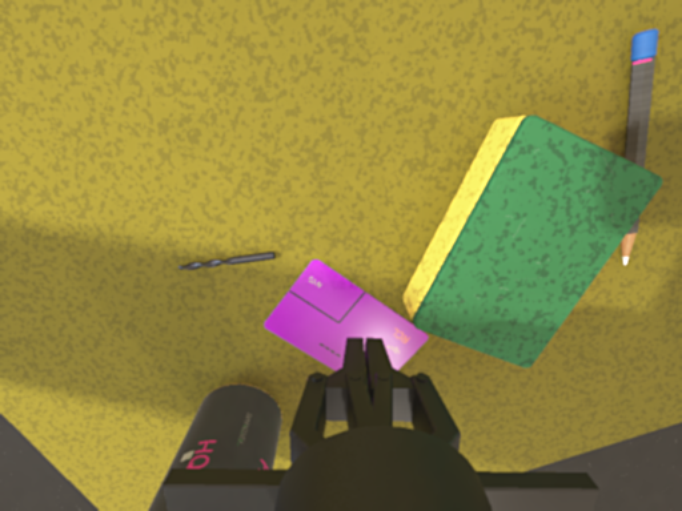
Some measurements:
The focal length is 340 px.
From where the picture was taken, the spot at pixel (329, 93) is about 16.0 cm away.
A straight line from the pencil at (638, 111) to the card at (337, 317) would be 18.0 cm long.
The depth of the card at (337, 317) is 19.9 cm.
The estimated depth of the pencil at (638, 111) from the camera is 15.7 cm.
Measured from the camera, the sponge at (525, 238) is 15.2 cm away.
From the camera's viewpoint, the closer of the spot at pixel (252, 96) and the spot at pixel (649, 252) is the spot at pixel (252, 96).
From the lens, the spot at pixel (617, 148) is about 17.0 cm away.
